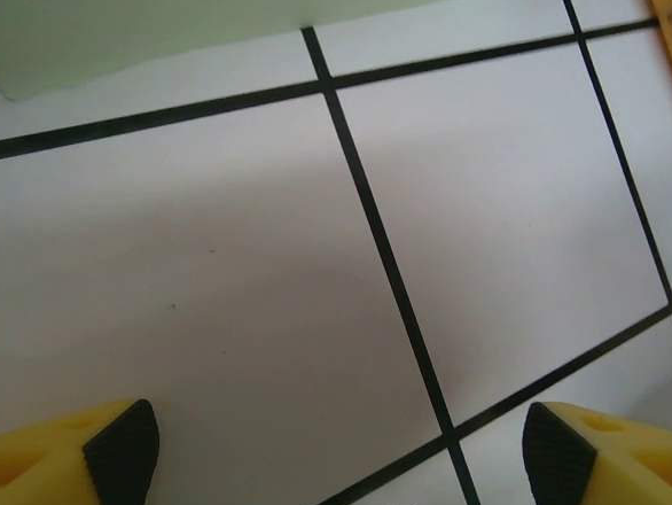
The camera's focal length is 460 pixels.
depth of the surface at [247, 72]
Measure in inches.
4.5 inches
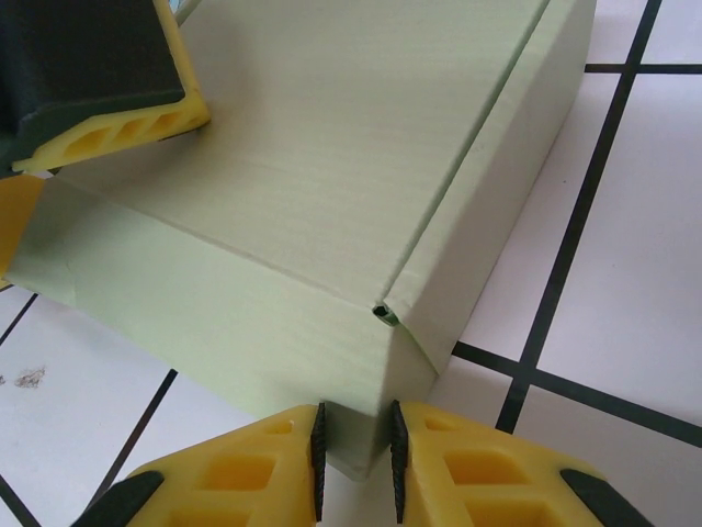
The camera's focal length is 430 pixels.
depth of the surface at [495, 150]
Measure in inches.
3.6 inches
